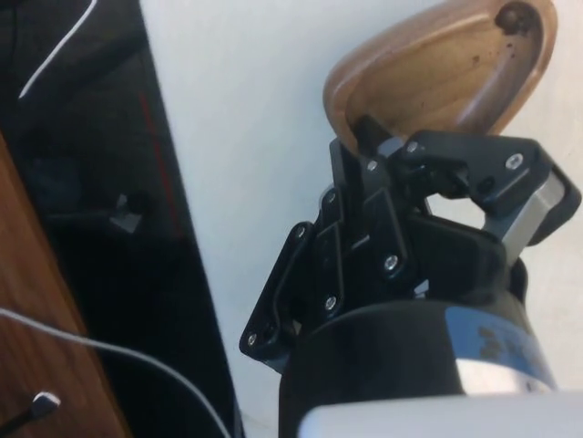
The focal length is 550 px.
Find the distance between the surface at (x=5, y=130) and the camera. Report lengths in centimeters. -> Its depth is about 50.0 centimeters.
Along the viewing direction, how far away is the surface at (x=269, y=131) (centimeters)? -> It's about 34.9 centimeters away.
i need the depth for the surface at (x=17, y=354)
Report lengths in centimeters. -> Roughly 69.9 centimeters.
Estimate the real-world distance between the surface at (x=269, y=131) and the surface at (x=542, y=273). Report lengths in centimeters. -> Best guess: 19.2 centimeters.
What's the range from the camera to the surface at (x=117, y=124) (centimeters)? -> 51.0 centimeters or so.
Depth reading at the surface at (x=76, y=340) (centimeters)? -> It's roughly 63.2 centimeters from the lens.
What is the distance between the camera and the surface at (x=542, y=273) (centimeters)? -> Around 34.7 centimeters.
